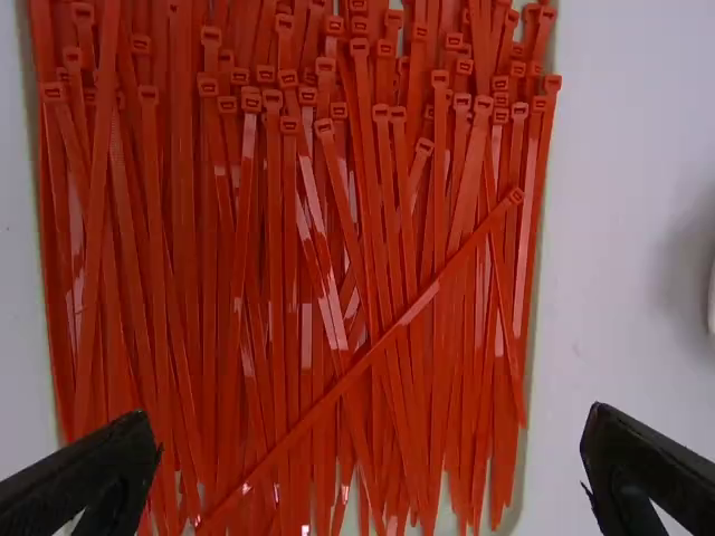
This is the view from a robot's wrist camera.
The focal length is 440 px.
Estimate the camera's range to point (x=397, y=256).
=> Approx. 23.7 centimeters.
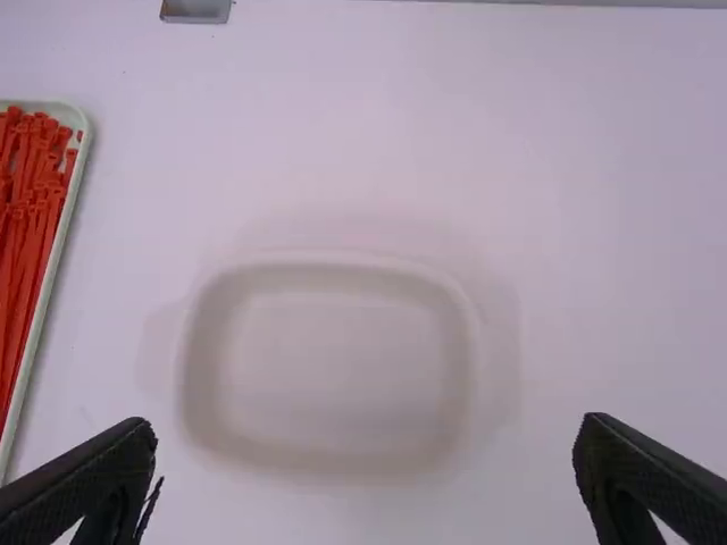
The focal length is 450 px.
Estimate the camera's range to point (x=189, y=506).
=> Approx. 29.4 centimeters.
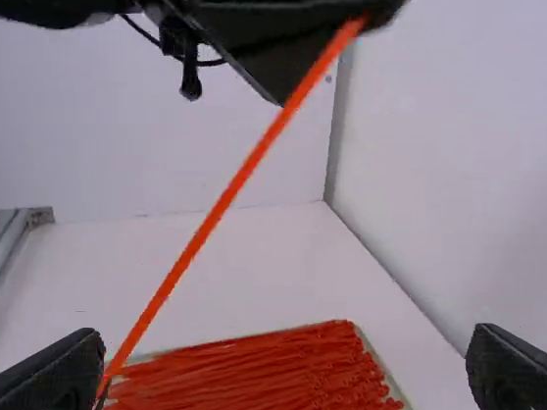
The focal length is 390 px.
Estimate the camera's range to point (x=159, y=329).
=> Approx. 56.1 centimeters.
